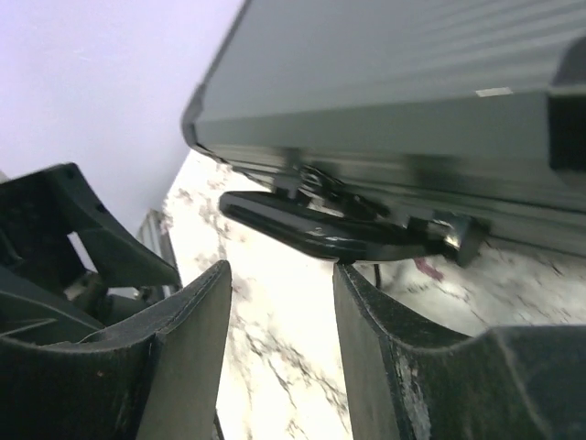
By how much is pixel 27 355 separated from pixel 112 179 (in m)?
0.67

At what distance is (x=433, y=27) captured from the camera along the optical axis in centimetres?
10.2

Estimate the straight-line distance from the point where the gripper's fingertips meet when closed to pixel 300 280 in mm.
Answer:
134

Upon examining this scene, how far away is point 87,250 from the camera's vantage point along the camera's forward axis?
272 mm

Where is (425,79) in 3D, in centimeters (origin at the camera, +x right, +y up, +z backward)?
(3.4, 3.8, -9.4)

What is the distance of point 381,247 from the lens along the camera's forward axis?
13.4cm

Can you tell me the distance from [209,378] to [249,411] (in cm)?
18.8

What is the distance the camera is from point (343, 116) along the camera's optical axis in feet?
0.39

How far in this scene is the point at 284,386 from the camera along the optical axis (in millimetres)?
252

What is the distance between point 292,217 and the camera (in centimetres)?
15.1

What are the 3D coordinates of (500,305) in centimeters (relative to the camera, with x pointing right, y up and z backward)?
(9.5, -3.8, -16.4)

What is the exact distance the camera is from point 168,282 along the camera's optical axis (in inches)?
10.29

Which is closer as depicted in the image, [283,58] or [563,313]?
[563,313]

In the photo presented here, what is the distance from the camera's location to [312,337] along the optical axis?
0.816ft

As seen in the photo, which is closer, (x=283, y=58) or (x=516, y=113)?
(x=516, y=113)

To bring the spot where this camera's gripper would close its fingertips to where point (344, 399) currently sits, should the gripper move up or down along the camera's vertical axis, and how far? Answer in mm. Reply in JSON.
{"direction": "down", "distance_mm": 85}

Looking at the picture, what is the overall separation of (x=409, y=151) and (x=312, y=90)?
0.188ft

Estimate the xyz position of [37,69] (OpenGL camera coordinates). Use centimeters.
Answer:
(-38.7, 23.0, -53.1)

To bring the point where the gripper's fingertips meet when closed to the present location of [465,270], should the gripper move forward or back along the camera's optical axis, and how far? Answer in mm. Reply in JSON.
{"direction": "forward", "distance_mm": 34}

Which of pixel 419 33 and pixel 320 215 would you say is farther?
pixel 320 215

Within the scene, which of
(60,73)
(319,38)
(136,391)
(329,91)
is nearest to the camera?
(136,391)

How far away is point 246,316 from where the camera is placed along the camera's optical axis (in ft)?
1.05

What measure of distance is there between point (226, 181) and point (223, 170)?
0.03m

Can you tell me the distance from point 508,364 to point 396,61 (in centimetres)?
9.8

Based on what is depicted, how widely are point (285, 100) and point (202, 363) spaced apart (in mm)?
110

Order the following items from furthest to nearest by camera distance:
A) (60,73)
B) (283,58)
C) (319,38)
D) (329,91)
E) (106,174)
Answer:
1. (106,174)
2. (60,73)
3. (283,58)
4. (319,38)
5. (329,91)

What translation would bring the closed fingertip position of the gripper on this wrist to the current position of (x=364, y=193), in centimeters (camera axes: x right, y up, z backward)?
(3.7, 3.3, -1.4)
